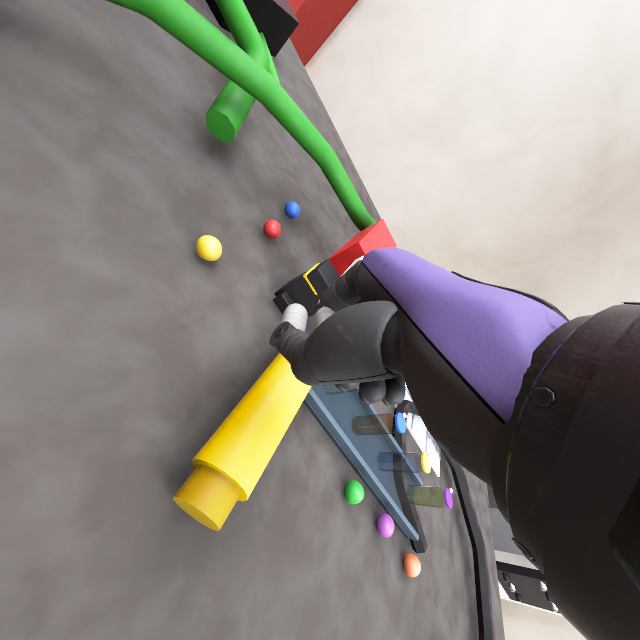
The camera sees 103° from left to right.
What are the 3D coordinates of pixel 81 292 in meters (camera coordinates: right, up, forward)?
(-0.175, 0.020, 0.184)

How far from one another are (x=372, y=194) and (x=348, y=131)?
0.55 meters

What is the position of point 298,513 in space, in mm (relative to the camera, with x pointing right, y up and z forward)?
(-23, -204, 265)

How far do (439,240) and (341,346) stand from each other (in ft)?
8.65

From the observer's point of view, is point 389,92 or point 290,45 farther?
point 389,92

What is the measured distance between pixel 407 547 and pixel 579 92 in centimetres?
266.5

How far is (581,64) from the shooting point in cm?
155.6

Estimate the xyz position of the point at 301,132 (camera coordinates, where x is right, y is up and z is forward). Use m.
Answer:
(-0.023, 0.235, 0.316)

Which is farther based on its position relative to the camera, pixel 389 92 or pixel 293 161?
pixel 389 92

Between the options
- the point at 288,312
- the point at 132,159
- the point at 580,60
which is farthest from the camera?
the point at 580,60

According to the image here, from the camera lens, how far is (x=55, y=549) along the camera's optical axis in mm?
141

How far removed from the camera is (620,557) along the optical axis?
0.086 ft

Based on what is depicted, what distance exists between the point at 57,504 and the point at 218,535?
0.11m

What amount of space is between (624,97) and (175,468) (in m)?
2.84

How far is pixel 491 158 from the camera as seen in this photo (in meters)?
1.93

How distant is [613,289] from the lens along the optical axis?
6.704 ft

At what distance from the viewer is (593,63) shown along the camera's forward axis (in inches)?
60.53

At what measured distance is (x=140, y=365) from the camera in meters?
0.20

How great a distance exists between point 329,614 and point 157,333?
1.074ft

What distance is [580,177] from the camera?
1800 mm

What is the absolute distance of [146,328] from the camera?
20.9 cm

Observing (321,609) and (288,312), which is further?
(321,609)

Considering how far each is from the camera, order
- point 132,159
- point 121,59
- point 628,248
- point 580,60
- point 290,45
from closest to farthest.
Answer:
point 132,159
point 121,59
point 290,45
point 580,60
point 628,248
